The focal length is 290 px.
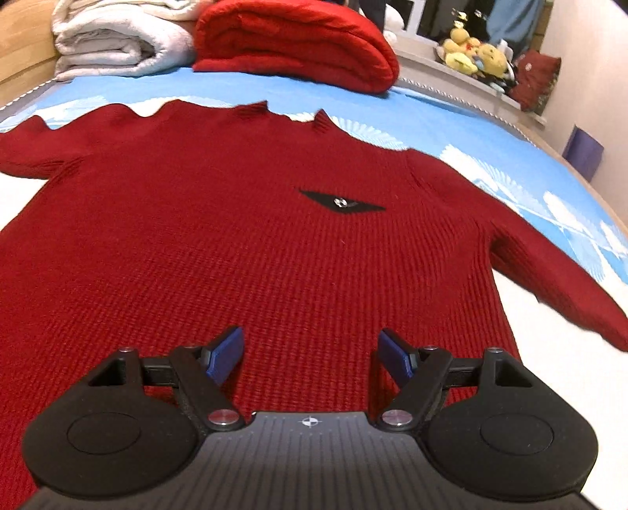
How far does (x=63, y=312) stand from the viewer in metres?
0.134

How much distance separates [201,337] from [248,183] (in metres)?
0.151

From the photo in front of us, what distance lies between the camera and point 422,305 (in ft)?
0.634

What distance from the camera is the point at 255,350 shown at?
0.501ft

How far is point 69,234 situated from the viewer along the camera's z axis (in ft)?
0.566

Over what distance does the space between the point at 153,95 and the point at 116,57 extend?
0.332 meters

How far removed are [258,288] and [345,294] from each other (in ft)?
0.185

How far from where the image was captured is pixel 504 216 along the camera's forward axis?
0.294 m

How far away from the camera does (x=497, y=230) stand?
0.243m

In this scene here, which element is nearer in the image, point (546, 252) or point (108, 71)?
point (546, 252)

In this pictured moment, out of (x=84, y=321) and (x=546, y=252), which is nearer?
(x=84, y=321)

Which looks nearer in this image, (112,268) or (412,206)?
(112,268)

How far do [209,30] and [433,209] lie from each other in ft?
2.230

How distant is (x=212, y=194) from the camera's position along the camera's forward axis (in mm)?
232

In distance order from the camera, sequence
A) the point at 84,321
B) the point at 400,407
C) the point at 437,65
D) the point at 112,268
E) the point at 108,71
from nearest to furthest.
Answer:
the point at 400,407 → the point at 84,321 → the point at 112,268 → the point at 108,71 → the point at 437,65

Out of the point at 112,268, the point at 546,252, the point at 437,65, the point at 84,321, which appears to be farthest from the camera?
the point at 437,65

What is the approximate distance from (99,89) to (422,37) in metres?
1.740

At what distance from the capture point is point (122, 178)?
227 millimetres

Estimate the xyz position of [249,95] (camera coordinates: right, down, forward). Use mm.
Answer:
(-119, -322, 484)

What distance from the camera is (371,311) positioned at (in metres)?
0.184

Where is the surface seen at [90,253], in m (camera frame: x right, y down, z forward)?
(-0.161, -0.008, 0.168)

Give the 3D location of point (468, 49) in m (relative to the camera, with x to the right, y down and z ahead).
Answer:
(0.696, -0.961, 0.903)

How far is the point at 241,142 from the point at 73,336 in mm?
253
